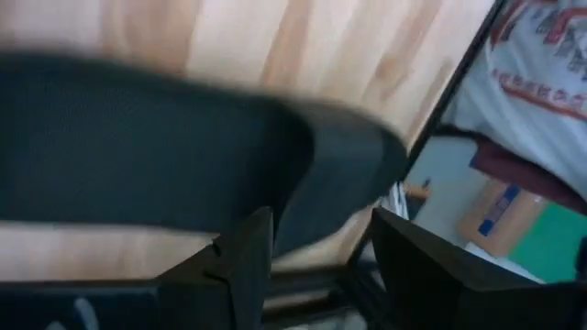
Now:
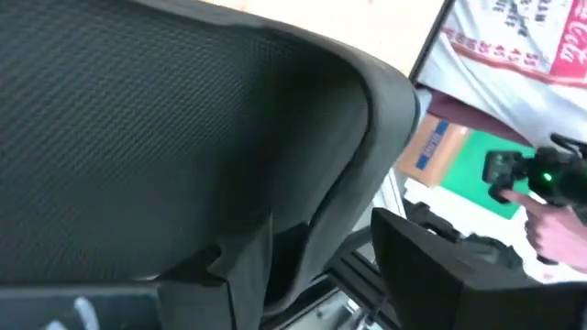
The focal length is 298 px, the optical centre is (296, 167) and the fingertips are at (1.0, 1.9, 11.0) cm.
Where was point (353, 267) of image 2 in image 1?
[364, 286]
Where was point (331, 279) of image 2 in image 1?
[344, 295]
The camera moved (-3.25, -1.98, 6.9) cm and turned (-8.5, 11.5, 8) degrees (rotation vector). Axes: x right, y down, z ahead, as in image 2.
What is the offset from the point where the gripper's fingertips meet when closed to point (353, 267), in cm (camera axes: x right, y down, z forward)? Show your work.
Match in image 1: (364, 286)
Lens distortion: small
With the camera's turn undone = (364, 286) rotated by (8.5, -11.5, -8) degrees = (313, 229)
Shift in x = 313 − 353 = -40 px
Pixels from centre = 313 − 296 = 17 px
Depth = (focal length × move right − pixels from centre × move ahead) / shift = (298 × (-3.25) − 17 × 6.9) / (-40) = (-968.5 − 117.3) / (-40) = -1085.8 / (-40) = 27.1 cm
Right of the camera = (x − centre x) × depth / focal length = (353 − 296) × 27.1 / 298 = 5.2 cm
Down from the camera = (y − centre y) × depth / focal length = (267 − 167) × 27.1 / 298 = 9.1 cm
From the fingertips = (right, down, depth) − fingertips = (5.2, 9.1, 27.1) − (1.0, 1.9, 11.0) = (4.2, 7.2, 16.1) cm
Between the fingers? no
